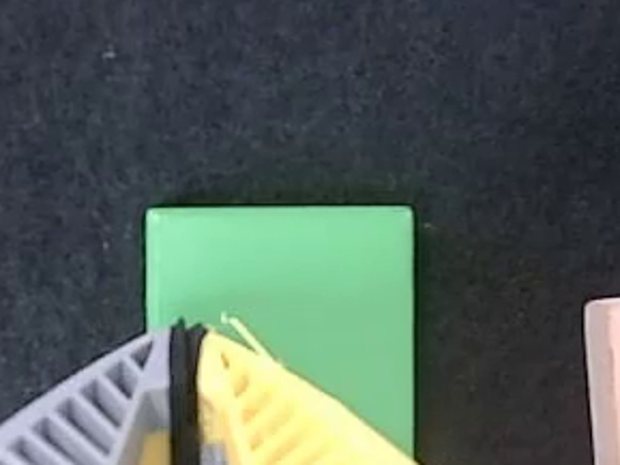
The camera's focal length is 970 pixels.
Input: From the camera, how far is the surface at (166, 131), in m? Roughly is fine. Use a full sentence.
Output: The surface at (166, 131) sits 0.13 metres from the camera.
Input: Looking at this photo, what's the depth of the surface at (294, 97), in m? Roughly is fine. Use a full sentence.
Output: The surface at (294, 97) sits 0.13 metres from the camera.
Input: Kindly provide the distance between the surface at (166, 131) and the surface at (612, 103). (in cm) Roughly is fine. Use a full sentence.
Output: The vector from the surface at (166, 131) to the surface at (612, 103) has a length of 6 centimetres.
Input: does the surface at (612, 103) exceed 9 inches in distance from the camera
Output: no
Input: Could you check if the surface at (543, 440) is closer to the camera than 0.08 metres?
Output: no
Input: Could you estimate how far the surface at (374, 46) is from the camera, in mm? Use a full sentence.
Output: The estimated depth of the surface at (374, 46) from the camera is 134 millimetres.
